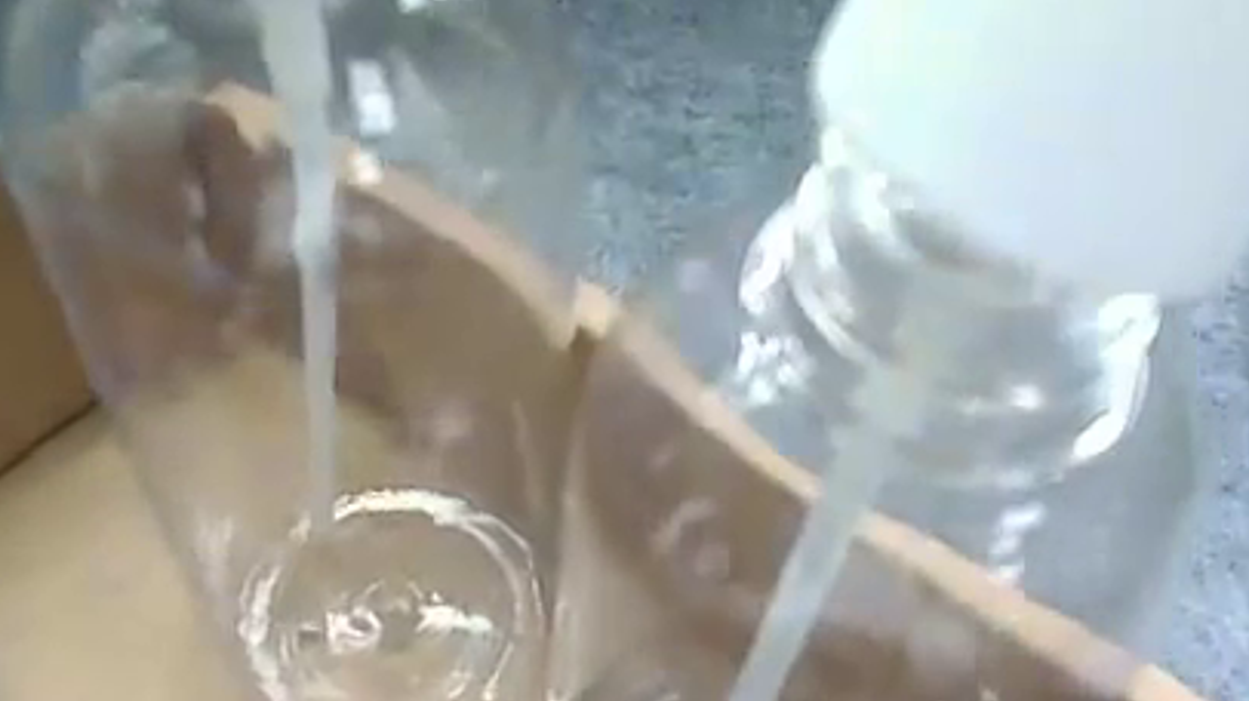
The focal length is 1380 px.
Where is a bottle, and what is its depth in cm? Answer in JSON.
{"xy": [293, 164], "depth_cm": 9.2}
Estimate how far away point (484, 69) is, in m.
0.098
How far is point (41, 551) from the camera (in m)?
0.174
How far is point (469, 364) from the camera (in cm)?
11.4
